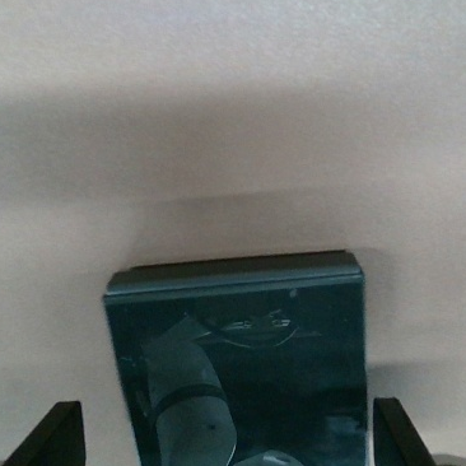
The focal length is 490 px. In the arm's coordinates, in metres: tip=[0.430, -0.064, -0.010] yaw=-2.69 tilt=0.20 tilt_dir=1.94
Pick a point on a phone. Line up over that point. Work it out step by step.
Phone: at (240, 394)
Where the gripper would land: (228, 409)
Error right in the picture: about 0.005 m
Error up in the picture: about 0.018 m
Picture right, in the arm's axes = (cos(yaw), sin(yaw)) = (cos(-2.69), sin(-2.69)) = (-0.900, -0.436)
Picture up, in the arm's axes = (-sin(yaw), cos(yaw)) = (0.436, -0.900)
Move = error right * picture right + error up * picture up = 0.005 * (-0.900, -0.436) + 0.018 * (0.436, -0.900) = (0.003, -0.018) m
New position = tip + move = (0.430, -0.064) + (0.003, -0.018) = (0.433, -0.082) m
Length of the move = sqrt(0.003^2 + (-0.018)^2) = 0.018 m
Already lined up (within 0.02 m)? 0.018 < 0.02, so yes
